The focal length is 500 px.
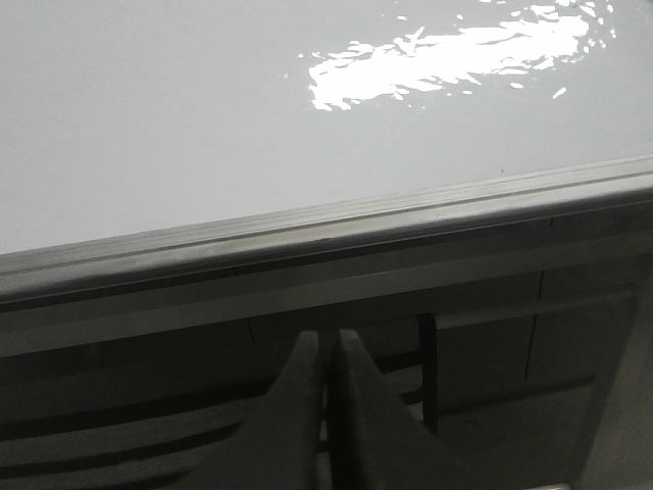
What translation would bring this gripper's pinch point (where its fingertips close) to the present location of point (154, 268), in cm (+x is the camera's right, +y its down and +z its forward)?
(-8.0, -1.2, 11.8)

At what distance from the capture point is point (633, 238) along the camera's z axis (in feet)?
0.905

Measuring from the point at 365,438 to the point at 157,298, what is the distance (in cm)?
20.2

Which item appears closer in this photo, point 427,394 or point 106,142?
point 106,142

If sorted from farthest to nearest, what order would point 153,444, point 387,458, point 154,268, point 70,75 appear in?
point 153,444, point 70,75, point 154,268, point 387,458

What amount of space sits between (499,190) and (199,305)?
163 millimetres

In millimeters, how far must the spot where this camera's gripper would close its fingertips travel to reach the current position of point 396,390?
279

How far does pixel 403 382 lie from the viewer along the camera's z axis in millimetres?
371

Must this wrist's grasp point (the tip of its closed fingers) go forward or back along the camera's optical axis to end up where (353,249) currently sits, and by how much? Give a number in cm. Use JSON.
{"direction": "forward", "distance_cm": 12.9}

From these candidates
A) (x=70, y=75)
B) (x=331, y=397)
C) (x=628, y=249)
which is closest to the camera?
(x=331, y=397)

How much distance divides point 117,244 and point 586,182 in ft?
0.735

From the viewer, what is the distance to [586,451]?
1.569ft

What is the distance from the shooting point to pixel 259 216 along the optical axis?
24.2 centimetres

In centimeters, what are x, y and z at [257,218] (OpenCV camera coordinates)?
(-3.3, -0.3, 24.1)

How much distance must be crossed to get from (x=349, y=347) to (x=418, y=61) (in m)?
0.194

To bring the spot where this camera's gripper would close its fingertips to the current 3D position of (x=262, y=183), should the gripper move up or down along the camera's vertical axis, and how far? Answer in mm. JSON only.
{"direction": "up", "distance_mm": 53}

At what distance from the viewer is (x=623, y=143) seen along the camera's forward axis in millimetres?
249

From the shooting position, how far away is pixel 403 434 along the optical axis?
0.074 m

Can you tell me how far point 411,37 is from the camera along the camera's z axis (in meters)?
0.260

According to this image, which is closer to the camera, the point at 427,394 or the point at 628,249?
the point at 628,249

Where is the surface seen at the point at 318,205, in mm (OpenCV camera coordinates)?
(-4, -9, 244)

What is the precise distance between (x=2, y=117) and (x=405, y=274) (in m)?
0.220

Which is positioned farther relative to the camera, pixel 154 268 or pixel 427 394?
pixel 427 394

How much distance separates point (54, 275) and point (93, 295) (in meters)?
0.019

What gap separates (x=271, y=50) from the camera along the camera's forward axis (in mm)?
260

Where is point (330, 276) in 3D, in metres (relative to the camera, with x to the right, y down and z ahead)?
(0.001, 0.027, 0.261)

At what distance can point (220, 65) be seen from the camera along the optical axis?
258mm
